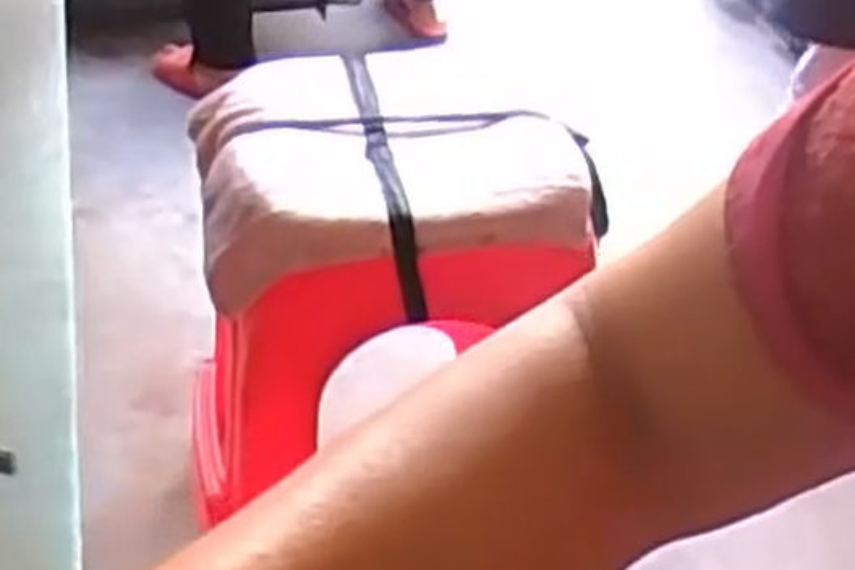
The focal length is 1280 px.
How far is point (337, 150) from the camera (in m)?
1.062
